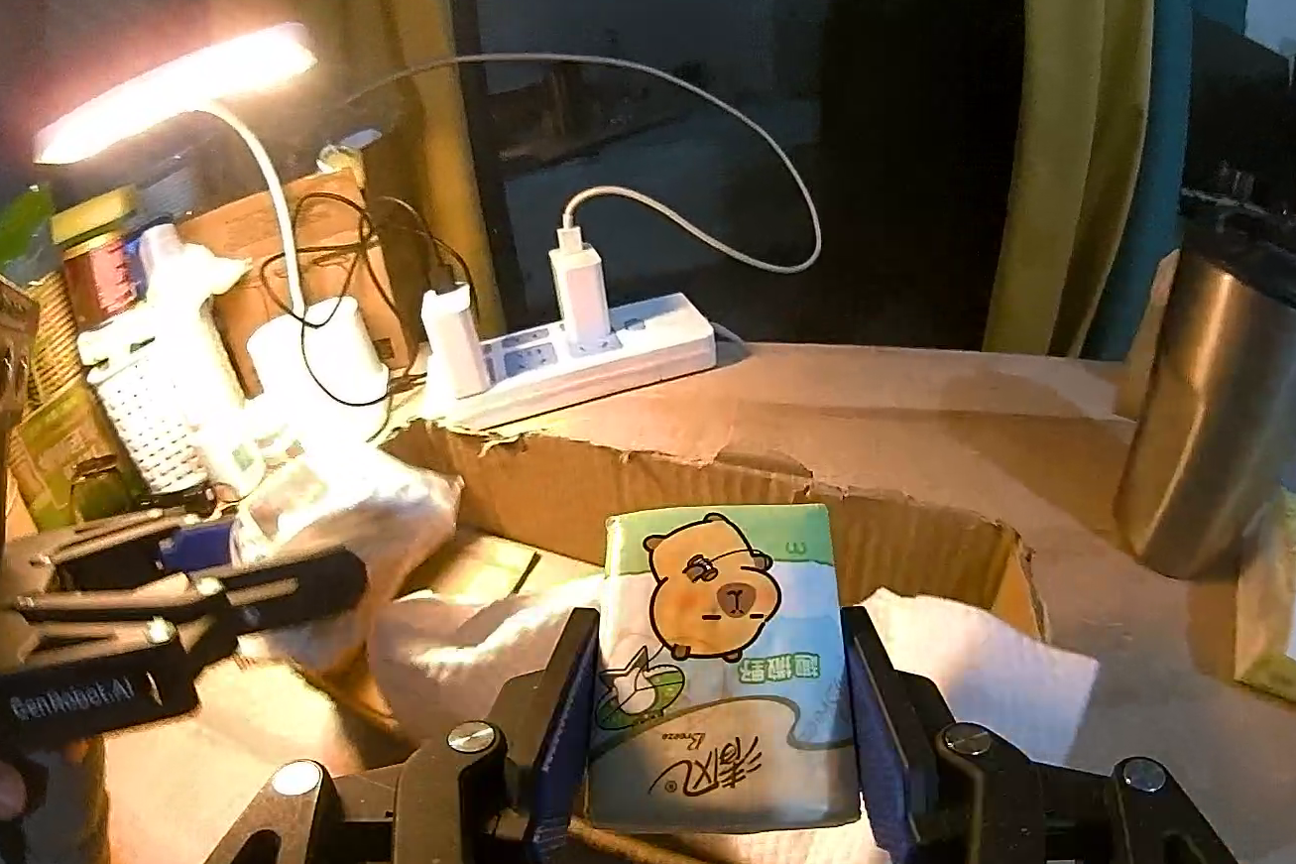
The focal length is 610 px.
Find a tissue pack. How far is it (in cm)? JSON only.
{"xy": [723, 723], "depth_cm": 9.4}
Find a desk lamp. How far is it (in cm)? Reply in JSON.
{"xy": [315, 360], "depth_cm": 34.3}
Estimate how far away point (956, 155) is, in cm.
71.1
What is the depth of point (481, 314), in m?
0.523
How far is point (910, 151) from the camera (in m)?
0.706
